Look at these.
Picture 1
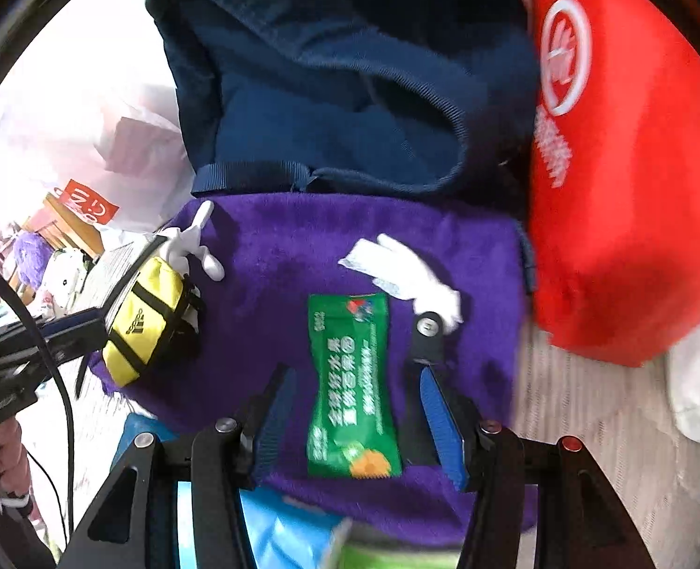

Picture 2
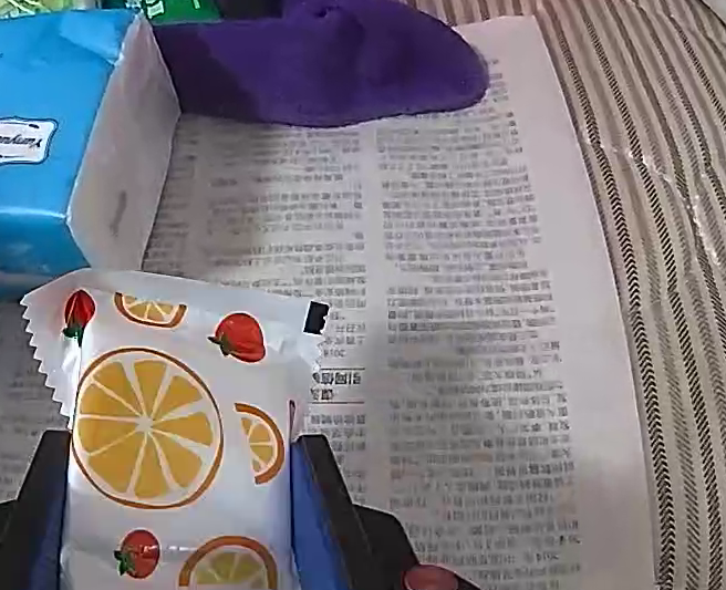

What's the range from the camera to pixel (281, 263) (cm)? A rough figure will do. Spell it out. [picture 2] Twenty-one centimetres.
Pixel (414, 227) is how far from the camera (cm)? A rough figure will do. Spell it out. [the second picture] Twenty-two centimetres.
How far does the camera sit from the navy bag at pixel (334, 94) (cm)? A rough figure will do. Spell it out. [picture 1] Twenty-three centimetres.
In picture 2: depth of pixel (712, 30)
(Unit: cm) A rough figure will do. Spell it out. Twenty-eight centimetres.
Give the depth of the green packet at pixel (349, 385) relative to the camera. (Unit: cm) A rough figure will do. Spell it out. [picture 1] Seventeen centimetres.
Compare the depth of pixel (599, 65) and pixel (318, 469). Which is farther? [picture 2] Pixel (599, 65).
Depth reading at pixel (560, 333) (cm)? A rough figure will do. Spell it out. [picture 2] Twenty centimetres.
